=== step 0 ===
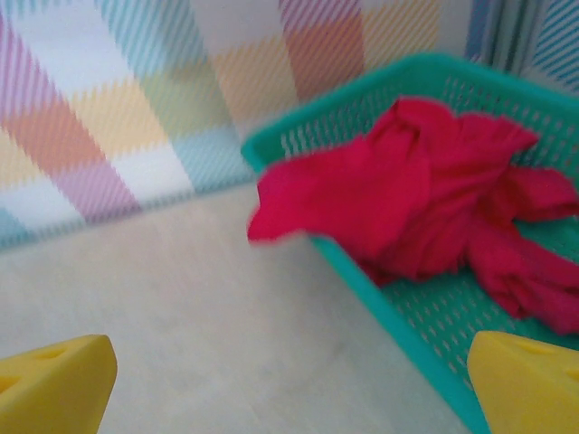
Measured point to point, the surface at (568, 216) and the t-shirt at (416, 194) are 0.19 m apart.
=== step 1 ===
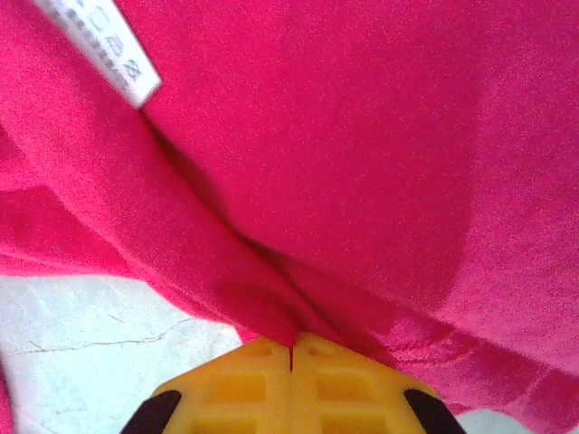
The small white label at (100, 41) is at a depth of 0.08 m.
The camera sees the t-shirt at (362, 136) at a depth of 0.08 m.
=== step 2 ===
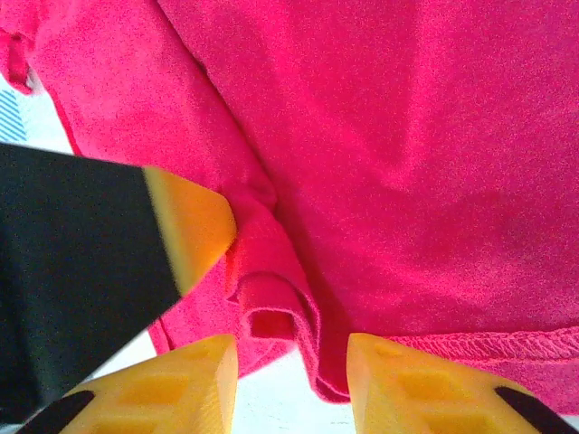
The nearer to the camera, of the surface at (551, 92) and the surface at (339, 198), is the surface at (551, 92).
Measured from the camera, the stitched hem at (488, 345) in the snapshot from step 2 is 0.09 m away.
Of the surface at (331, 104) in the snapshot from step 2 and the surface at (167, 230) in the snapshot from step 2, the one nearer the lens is the surface at (167, 230) in the snapshot from step 2.
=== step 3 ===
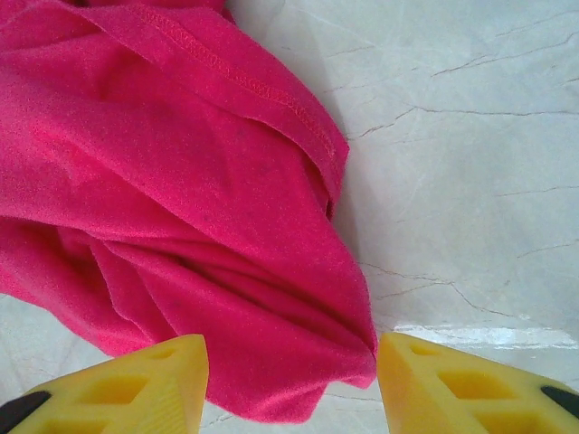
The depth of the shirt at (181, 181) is 0.16 m.
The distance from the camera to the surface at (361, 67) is 0.18 m.
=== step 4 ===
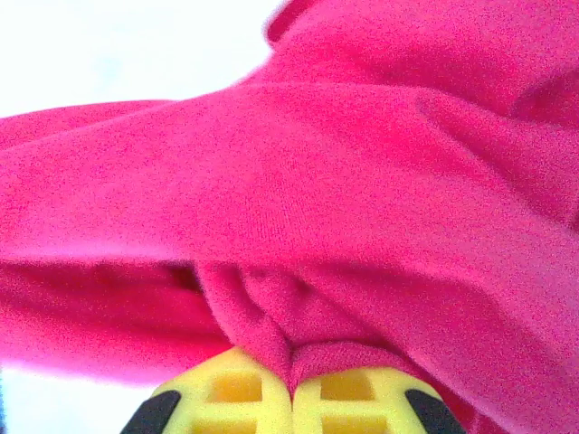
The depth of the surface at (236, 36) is 0.26 m.
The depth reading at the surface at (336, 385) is 0.07 m.
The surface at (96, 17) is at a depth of 0.34 m.
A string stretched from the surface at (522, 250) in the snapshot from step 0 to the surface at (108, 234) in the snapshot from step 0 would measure 0.48 m.
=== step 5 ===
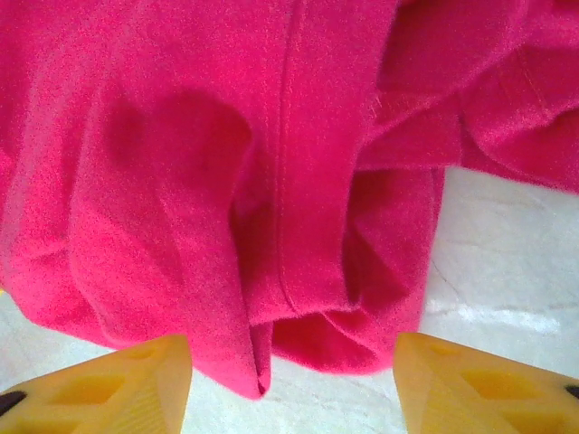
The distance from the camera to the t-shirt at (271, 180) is 0.12 m.
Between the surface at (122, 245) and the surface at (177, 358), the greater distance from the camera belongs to the surface at (122, 245).
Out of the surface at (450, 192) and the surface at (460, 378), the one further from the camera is the surface at (450, 192).
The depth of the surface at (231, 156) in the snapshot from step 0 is 0.49 m.
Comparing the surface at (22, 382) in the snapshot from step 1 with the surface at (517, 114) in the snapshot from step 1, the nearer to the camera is the surface at (517, 114) in the snapshot from step 1.
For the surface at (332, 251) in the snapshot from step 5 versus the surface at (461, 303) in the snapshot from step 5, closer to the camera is the surface at (332, 251) in the snapshot from step 5.
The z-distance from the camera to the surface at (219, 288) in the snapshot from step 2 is 0.19 m.
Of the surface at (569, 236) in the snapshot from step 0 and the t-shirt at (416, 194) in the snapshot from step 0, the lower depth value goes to the t-shirt at (416, 194) in the snapshot from step 0.
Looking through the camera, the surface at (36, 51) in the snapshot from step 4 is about 0.39 m away.
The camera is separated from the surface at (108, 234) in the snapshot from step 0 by 0.48 m.
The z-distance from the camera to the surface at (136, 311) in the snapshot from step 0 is 0.39 m.
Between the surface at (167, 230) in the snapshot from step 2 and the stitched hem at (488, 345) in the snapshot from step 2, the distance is 0.09 m.
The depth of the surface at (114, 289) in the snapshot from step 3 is 0.19 m.
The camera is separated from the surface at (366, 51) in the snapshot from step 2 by 0.11 m.
